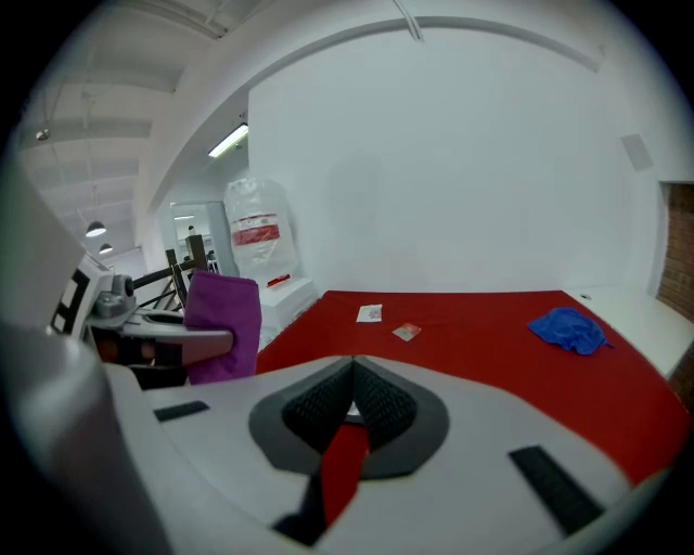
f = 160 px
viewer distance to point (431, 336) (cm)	43
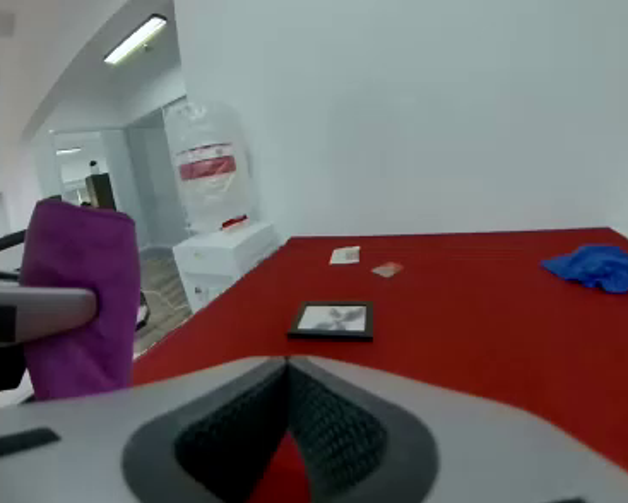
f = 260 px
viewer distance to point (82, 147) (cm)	317
